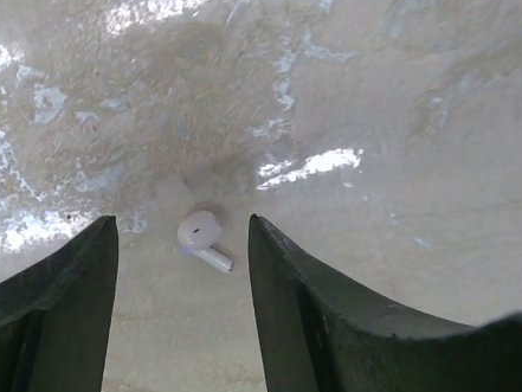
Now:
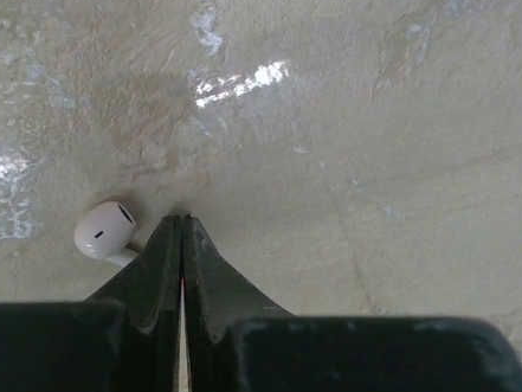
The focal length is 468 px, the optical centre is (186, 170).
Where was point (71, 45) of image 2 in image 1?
[191, 98]
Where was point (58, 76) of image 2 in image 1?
[180, 118]
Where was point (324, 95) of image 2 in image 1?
[368, 144]
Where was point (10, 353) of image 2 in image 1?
on the gripper
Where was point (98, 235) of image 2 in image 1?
[196, 231]
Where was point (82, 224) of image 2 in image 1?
[184, 224]
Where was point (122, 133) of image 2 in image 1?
[218, 161]
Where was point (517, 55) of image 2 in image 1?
out of view
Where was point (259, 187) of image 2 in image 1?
[316, 211]
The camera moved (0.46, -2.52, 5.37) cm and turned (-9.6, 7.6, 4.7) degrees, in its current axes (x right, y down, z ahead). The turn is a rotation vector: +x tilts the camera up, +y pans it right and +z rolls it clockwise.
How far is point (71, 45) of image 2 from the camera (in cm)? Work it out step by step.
In image 1: (191, 98)
Lens distortion: small
Corrected for the turn = (191, 98) rotated by (9.6, -7.6, -4.7) degrees = (118, 16)
Shift in x = 118 − 71 = 47 px
Pixels from centre = 118 − 186 = -68 px
Depth = (focal length × move right − pixels from centre × move ahead) ÷ shift = (468 × 0.46 − (-68) × 5.37) ÷ 47 = (215.28 − (-365.16)) ÷ 47 = 580.44 ÷ 47 = 12.3 cm
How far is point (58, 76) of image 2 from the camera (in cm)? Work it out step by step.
In image 1: (180, 118)
Lens distortion: small
Corrected for the turn = (180, 118) rotated by (9.6, -7.6, -4.7) degrees = (108, 39)
Shift in x = 108 − 58 = 50 px
Pixels from centre = 108 − 186 = -78 px
Depth = (focal length × move right − pixels from centre × move ahead) ÷ shift = (468 × 0.46 − (-78) × 5.37) ÷ 50 = (215.28 − (-418.86)) ÷ 50 = 634.14 ÷ 50 = 12.7 cm
